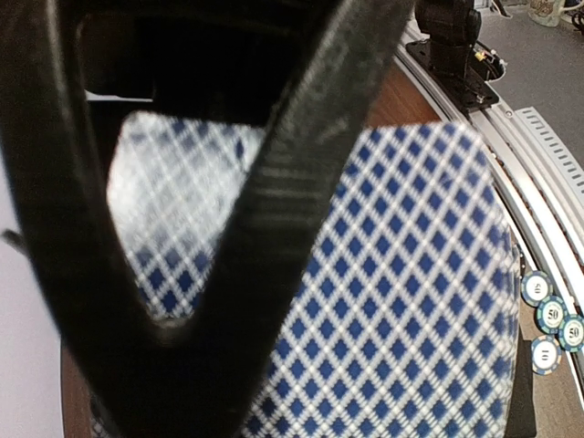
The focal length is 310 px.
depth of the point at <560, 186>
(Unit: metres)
0.282
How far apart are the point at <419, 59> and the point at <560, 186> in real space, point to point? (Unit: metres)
0.303
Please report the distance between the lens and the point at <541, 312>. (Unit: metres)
0.233
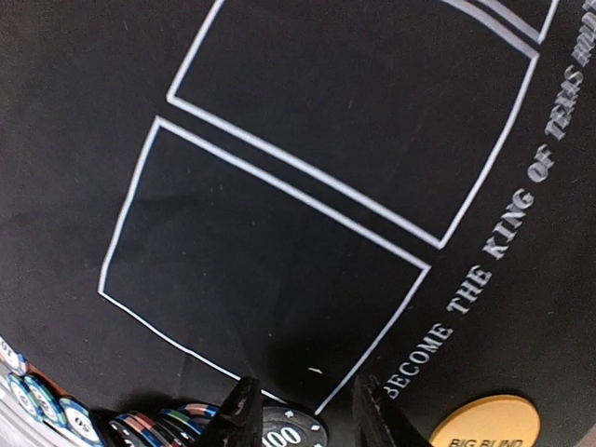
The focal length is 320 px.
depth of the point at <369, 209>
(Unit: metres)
0.087
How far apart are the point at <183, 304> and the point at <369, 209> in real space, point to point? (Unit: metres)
0.068
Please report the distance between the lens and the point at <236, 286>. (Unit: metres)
0.096
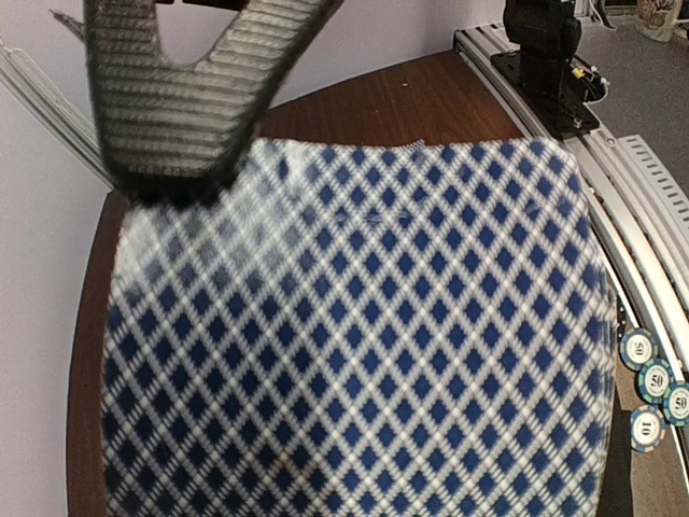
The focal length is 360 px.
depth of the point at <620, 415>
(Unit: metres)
0.220
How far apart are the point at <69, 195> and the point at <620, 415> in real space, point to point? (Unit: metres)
0.834
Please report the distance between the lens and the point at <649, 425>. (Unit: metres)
0.210
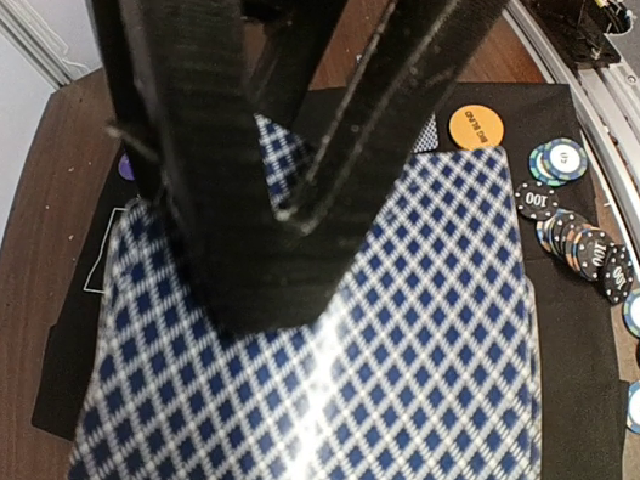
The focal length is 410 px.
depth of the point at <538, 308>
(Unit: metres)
0.262
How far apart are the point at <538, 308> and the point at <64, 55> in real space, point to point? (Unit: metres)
0.806
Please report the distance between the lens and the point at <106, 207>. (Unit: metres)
0.401
